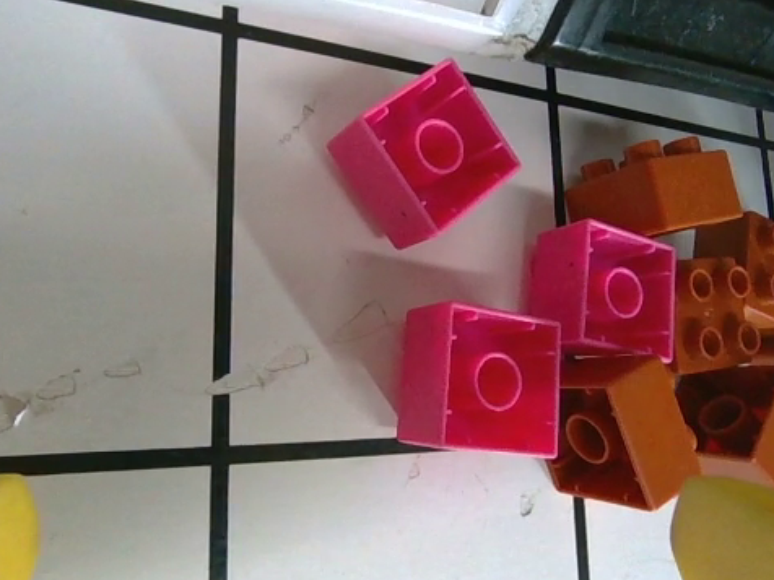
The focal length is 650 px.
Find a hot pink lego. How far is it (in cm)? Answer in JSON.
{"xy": [600, 278], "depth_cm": 16.4}
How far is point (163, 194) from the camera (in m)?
0.142
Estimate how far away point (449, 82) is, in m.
0.153
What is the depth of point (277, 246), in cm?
15.2
